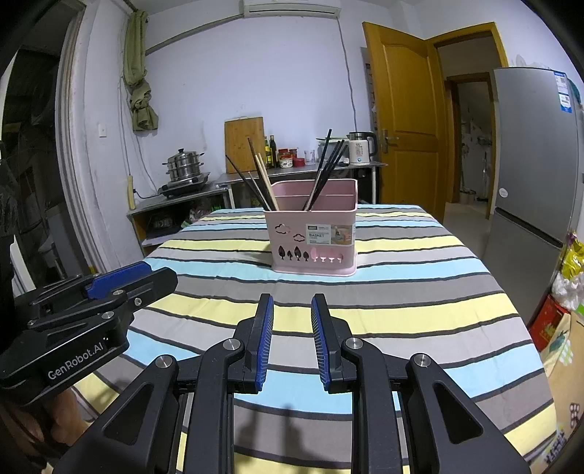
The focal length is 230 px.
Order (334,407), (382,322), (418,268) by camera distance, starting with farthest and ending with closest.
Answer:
(418,268) → (382,322) → (334,407)

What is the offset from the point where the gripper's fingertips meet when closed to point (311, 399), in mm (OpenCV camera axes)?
(19, 112, 49)

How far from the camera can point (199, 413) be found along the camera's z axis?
0.045 metres

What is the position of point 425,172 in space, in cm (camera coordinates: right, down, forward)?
(117.8, -63.1, 164.0)

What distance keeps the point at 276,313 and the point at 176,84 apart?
6.476 feet

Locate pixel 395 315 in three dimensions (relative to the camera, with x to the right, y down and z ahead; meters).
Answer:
(0.135, 0.092, 0.258)

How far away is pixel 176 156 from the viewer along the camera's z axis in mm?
1300

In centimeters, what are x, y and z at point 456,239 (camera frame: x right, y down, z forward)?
(35.6, -1.1, 38.8)

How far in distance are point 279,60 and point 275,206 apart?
1.776m

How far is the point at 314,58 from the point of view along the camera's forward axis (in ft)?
4.623

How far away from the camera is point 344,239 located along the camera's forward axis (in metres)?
0.332

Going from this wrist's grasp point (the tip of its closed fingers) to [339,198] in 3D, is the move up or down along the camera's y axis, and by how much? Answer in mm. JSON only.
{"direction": "up", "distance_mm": 110}

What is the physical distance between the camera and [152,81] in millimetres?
1236

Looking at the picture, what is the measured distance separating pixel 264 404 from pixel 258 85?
6.389ft

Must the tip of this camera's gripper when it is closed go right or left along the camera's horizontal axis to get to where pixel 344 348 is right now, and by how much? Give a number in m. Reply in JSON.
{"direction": "right", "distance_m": 0.019}

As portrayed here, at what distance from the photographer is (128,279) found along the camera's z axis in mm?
138

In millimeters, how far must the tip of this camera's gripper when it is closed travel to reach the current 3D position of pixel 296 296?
197

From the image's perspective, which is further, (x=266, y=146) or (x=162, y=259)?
(x=266, y=146)

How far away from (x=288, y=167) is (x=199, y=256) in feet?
4.304

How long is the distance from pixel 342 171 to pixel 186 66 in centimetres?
160.0

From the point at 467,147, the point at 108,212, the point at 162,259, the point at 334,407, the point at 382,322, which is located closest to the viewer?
the point at 334,407

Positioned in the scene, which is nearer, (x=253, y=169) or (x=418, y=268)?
(x=418, y=268)

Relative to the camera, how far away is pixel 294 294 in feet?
1.076

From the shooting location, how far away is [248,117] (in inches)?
61.68

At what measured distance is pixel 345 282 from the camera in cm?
33.7

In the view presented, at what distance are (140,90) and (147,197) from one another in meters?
0.908

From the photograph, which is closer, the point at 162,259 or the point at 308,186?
the point at 308,186
